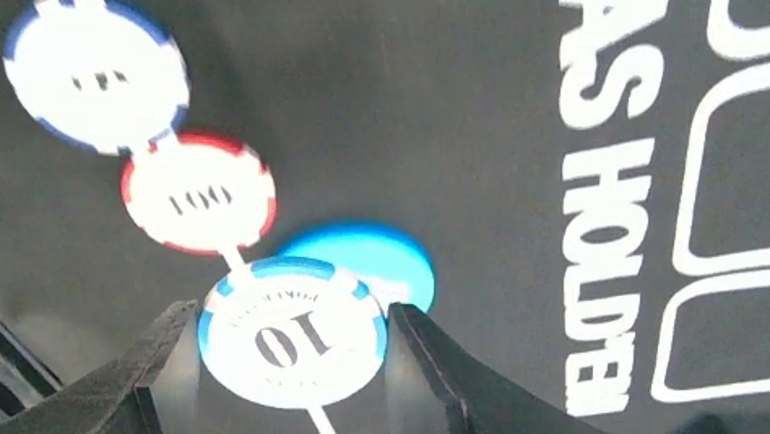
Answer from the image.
Q1. Width of the white poker chip at [90, 59] please. Tell me briefly.
A1. To fit around the white poker chip at [90, 59], the fingers should spread 4 cm.

Q2. Checking: how far is the blue button at [367, 247] from my camera right now? Tell me briefly.
A2. From where the picture was taken, the blue button at [367, 247] is about 20 cm away.

